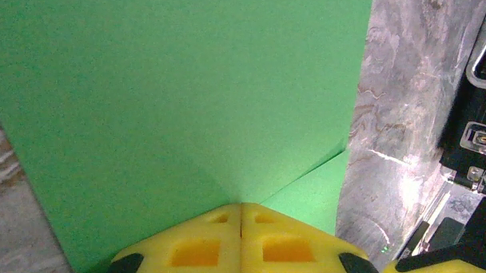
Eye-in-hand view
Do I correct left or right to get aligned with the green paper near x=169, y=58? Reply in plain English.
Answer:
The side of the gripper that the green paper near x=169, y=58 is on is the left.
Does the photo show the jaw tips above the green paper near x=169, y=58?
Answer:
No.
